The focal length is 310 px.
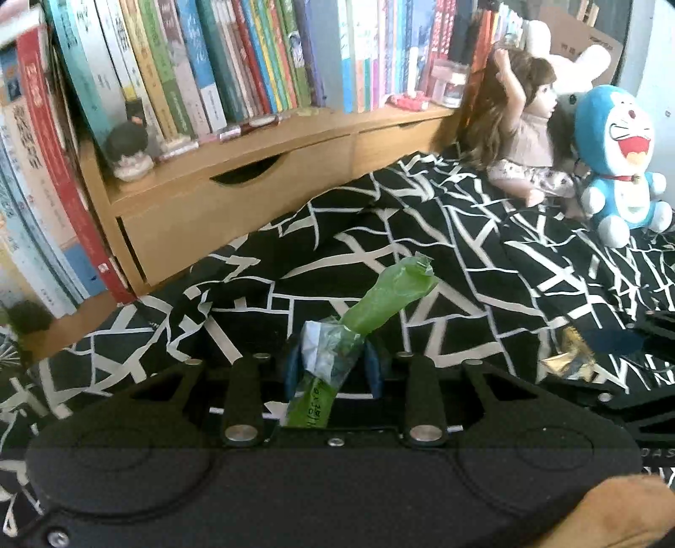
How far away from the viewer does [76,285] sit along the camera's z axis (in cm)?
21.3

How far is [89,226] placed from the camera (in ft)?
0.577

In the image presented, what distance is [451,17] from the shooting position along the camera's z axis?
33.9 cm

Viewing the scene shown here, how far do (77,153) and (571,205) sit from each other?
0.579 meters

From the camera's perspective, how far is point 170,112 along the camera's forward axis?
22.4 centimetres

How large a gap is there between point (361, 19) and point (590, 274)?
390 millimetres

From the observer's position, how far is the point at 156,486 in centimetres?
4.0

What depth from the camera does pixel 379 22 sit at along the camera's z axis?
0.268m

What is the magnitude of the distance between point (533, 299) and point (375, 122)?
254 mm

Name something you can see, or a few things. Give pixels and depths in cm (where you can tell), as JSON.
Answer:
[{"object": "green plastic wrapper", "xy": [380, 299]}, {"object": "blue plush toy", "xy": [620, 165]}, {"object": "black-and-white patterned cloth", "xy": [422, 236], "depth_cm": 31.2}, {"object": "gold wrapper", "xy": [570, 354]}]

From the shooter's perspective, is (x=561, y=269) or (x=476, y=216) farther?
(x=476, y=216)

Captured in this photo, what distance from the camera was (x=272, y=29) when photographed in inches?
9.63

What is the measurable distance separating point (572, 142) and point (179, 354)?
1.849 feet

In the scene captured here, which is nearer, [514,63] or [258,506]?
[258,506]

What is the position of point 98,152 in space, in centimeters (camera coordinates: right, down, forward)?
(-18.1, -8.7, 17.9)

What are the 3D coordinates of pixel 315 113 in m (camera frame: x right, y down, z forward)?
(-0.022, -0.168, 0.317)

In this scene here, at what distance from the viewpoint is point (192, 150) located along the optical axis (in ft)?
0.770

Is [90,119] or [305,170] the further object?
[305,170]
